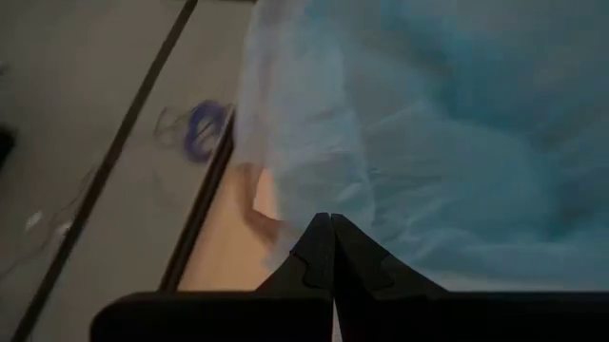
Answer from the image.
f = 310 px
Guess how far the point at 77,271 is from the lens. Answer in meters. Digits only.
1.30

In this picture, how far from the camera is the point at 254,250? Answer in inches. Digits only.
17

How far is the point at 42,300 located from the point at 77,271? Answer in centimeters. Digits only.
18

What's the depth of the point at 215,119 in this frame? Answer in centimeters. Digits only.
147

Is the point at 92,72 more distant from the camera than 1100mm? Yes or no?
yes

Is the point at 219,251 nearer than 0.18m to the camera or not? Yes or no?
no

